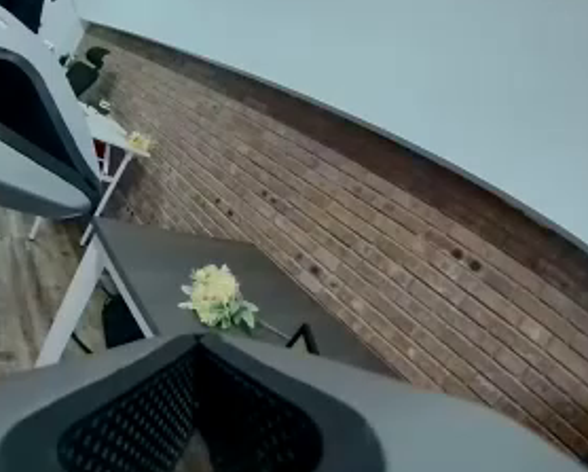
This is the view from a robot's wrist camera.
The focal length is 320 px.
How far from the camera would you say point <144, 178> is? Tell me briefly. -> The distance between the lens and point <144, 178> is 189.4 centimetres.
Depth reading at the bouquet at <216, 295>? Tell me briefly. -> The range from the camera to the bouquet at <216, 295> is 75.1 centimetres.
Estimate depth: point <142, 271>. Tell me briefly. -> The depth of point <142, 271> is 69.4 centimetres.
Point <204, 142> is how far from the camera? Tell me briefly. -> The estimated depth of point <204, 142> from the camera is 168.8 centimetres.
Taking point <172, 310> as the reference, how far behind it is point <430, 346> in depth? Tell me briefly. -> The depth gap between point <172, 310> and the farther point <430, 346> is 45.5 centimetres.
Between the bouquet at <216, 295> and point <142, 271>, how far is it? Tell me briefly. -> The Euclidean distance from point <142, 271> to the bouquet at <216, 295> measures 18.4 centimetres.
